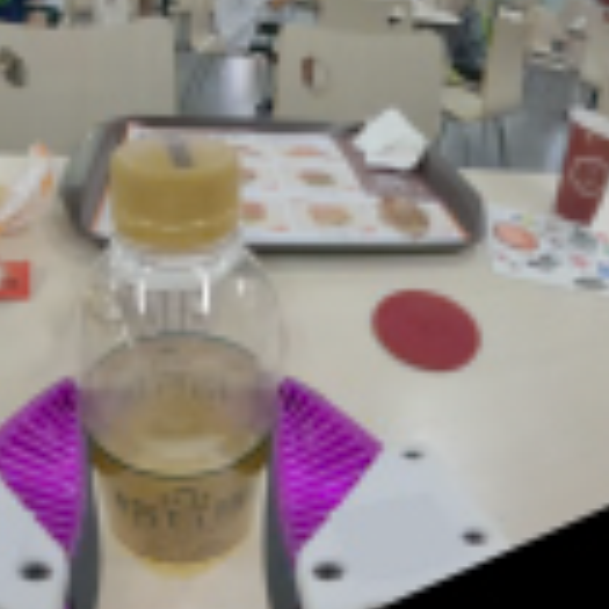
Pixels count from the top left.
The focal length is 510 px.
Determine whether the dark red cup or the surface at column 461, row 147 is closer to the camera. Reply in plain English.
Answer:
Weighing the dark red cup against the surface at column 461, row 147 for camera distance, the nearer is the dark red cup.
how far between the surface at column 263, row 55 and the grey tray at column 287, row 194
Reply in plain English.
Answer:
A string stretched from the surface at column 263, row 55 to the grey tray at column 287, row 194 would measure 81.3 inches.
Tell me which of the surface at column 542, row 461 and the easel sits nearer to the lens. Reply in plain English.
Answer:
I don't see any easel in this image.
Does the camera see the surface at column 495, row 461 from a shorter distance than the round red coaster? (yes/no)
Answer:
yes
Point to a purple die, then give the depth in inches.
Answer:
I don't see the purple die anywhere in the frame.
